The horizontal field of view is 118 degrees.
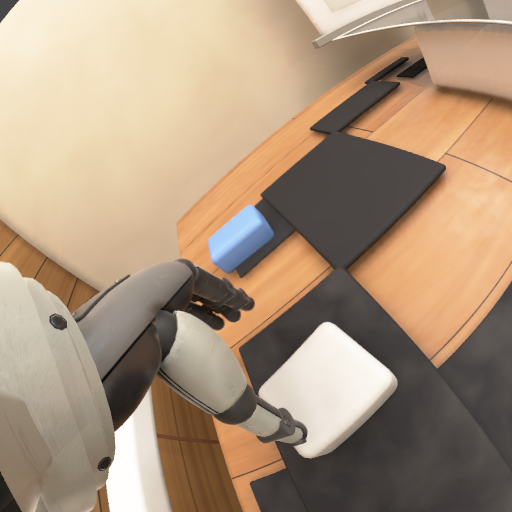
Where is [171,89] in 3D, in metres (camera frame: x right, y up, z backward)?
(-0.233, 0.459, -0.552)

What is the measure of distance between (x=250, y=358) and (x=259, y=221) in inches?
6.62

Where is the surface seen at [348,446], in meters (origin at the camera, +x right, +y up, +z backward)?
(0.066, -0.136, -0.132)

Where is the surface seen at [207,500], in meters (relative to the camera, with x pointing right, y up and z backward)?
(-0.140, -0.705, -0.460)

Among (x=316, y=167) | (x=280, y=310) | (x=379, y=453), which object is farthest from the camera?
(x=316, y=167)

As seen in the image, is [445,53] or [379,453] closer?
[379,453]

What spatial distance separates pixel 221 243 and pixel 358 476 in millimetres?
305

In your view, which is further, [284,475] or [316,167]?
[316,167]

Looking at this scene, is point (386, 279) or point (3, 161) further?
point (3, 161)

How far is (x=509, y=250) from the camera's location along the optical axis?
0.438 feet

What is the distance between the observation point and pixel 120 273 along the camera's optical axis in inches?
31.33

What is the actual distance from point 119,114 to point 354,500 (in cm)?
83.7

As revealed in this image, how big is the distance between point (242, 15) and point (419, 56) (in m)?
0.50

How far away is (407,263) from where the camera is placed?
20.0 centimetres

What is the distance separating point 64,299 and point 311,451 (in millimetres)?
821

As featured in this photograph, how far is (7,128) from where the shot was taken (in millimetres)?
399

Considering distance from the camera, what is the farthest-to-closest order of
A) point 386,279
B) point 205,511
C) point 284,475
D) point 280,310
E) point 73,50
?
point 205,511, point 73,50, point 280,310, point 386,279, point 284,475

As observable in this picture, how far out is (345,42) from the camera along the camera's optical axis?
0.59 meters

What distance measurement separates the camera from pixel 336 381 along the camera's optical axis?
138 millimetres

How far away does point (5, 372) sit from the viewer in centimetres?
1.9

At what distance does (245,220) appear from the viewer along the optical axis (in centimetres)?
33.3

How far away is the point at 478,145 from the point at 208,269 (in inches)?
17.08

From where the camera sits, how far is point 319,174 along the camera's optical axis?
1.099 feet
